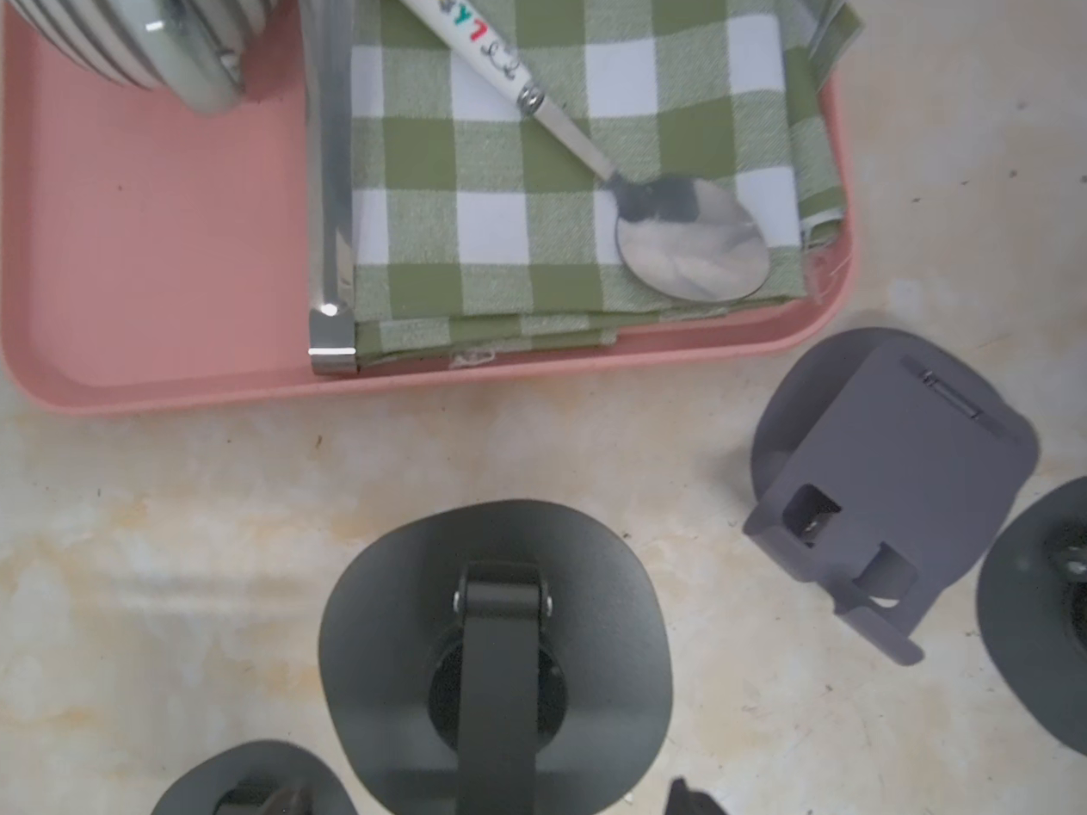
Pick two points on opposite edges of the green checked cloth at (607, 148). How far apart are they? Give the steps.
Real size ≈ 16.1 cm
Opposite edges: (354, 148), (830, 148)
Size in pixels = 830 - 354 = 476 px
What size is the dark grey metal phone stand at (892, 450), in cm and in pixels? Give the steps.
Real size ≈ 8.1 cm
Opposite edges: (814, 582), (950, 355)
Size in pixels = sqrt((950 - 814)^2 + (582 - 355)^2) = 265 px
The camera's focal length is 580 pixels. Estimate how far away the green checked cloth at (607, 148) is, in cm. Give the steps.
Distance from the camera = focal length * real size / size in pixels = 580 * 16.1 / 476 = 19.6 cm
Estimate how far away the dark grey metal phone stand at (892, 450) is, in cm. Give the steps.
Distance from the camera = focal length * real size / size in pixels = 580 * 8.1 / 265 = 17.7 cm
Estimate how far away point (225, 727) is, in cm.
20.5
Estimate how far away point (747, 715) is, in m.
0.192
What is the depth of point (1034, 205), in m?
0.201
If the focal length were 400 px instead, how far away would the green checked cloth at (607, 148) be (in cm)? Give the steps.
Distance from the camera = focal length * real size / size in pixels = 400 * 16.1 / 476 = 13.5 cm
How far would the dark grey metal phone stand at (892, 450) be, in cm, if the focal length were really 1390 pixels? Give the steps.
Distance from the camera = focal length * real size / size in pixels = 1390 * 8.1 / 265 = 42.5 cm
